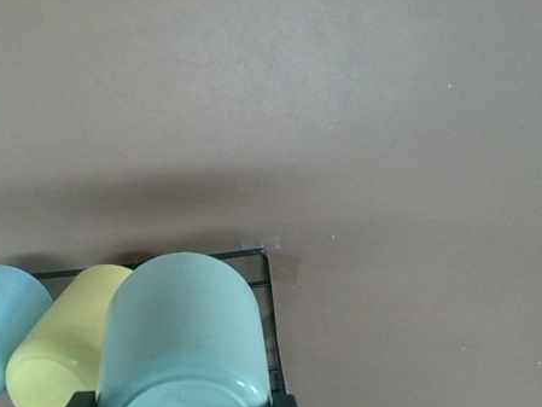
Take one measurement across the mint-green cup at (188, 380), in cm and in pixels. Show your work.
True span ≈ 5.6 cm
Opposite edges: (99, 378), (269, 383)
Span in the image = √((269 − 99)² + (383 − 378)²) = 170 px
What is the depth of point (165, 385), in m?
0.14
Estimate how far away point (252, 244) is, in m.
0.38
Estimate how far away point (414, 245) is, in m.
0.37
